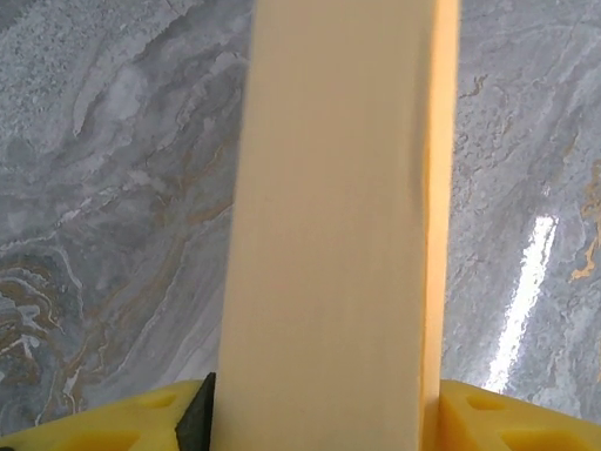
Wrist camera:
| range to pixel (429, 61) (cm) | 7.5 |
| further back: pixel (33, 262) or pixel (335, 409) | pixel (33, 262) |
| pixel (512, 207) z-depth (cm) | 18.9 |
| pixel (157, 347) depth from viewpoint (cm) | 18.1 |
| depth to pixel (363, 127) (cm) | 7.5 |
